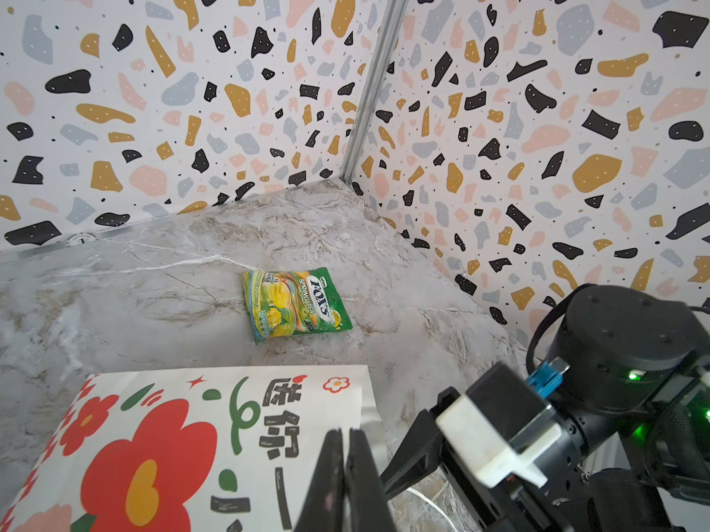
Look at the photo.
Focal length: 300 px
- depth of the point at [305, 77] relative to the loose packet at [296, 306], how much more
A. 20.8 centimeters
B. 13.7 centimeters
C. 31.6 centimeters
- B
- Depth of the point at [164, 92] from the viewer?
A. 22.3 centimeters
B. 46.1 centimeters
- B
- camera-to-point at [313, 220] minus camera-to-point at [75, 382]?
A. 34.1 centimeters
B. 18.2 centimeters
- A
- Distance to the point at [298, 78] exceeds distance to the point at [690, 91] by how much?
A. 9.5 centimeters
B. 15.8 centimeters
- B
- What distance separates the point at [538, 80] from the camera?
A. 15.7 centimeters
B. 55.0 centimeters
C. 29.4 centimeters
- B
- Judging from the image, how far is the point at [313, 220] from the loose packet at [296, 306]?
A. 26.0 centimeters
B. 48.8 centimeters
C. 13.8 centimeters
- A
